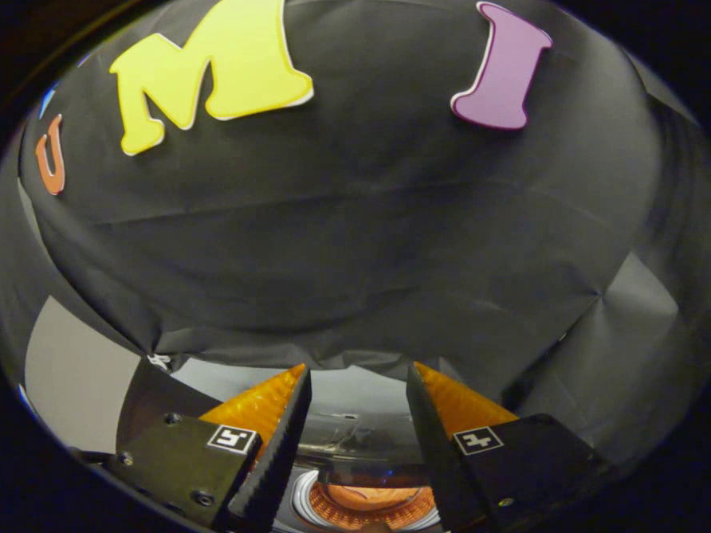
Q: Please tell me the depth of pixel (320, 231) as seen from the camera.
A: 41.8 centimetres.
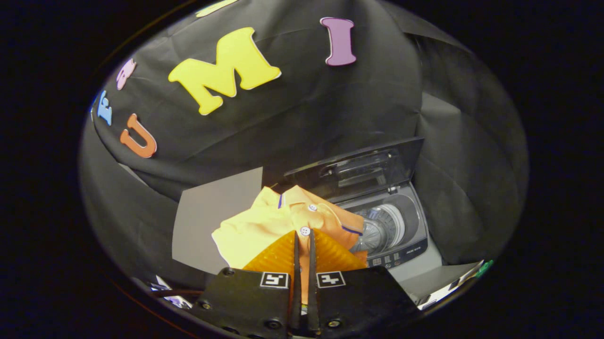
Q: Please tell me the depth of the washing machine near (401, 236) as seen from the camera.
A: 39.3 centimetres.
